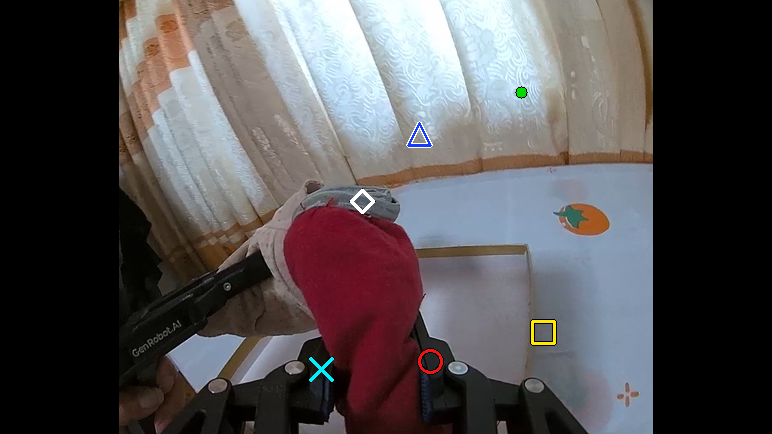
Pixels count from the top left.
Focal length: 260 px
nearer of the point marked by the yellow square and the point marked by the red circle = point marked by the red circle
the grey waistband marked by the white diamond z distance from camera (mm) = 112
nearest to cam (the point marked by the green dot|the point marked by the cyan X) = point marked by the cyan X
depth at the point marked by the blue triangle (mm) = 520
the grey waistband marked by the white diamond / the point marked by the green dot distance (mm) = 435
